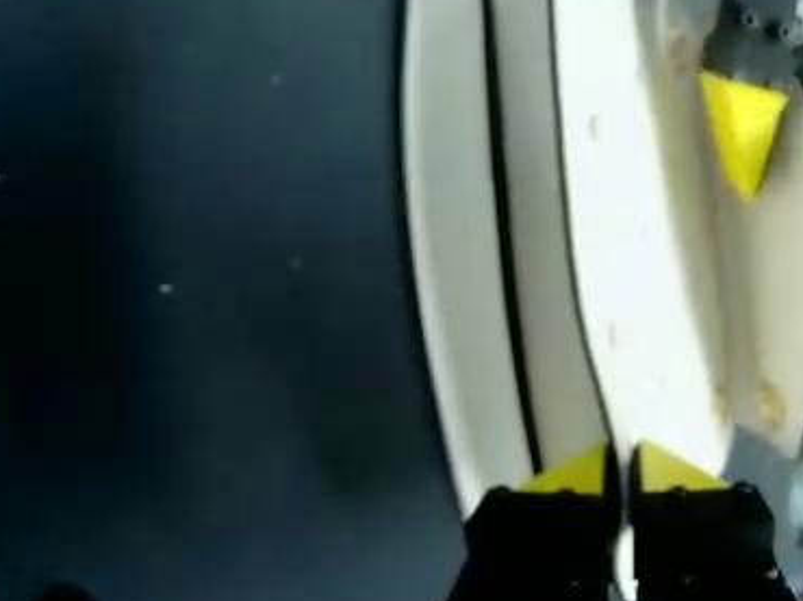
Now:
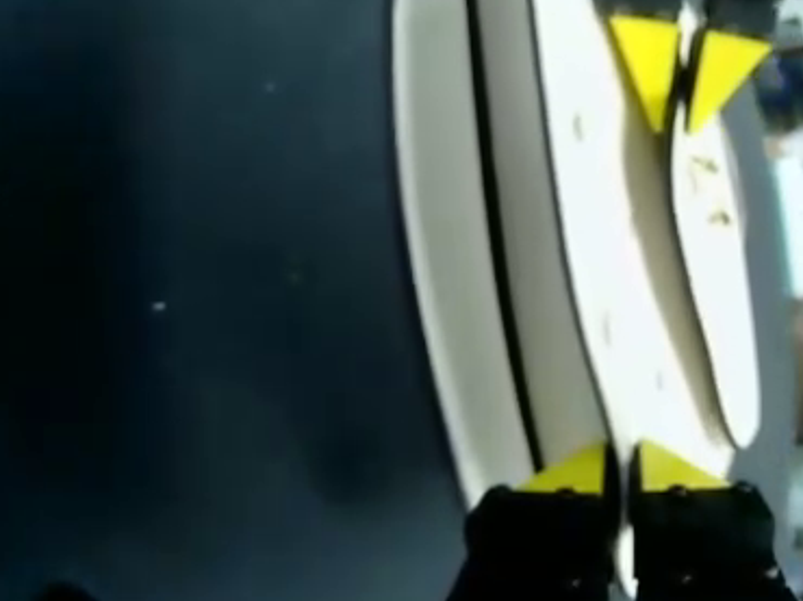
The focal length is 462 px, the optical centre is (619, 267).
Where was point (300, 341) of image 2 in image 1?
[310, 337]
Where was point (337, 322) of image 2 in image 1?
[347, 318]
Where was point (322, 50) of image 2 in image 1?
[331, 48]
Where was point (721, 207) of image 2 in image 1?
moved
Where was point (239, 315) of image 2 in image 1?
[249, 311]
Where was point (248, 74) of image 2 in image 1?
[257, 71]
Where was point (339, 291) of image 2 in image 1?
[349, 288]
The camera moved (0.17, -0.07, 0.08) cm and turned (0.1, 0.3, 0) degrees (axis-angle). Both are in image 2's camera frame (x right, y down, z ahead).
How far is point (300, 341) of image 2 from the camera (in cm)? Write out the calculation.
Match in image 1: (310, 337)
Lens distortion: too large to triangulate
Depth: about 8.8 cm
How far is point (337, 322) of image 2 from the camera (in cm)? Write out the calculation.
Match in image 1: (347, 318)
Lens distortion: too large to triangulate
Depth: about 9.7 cm
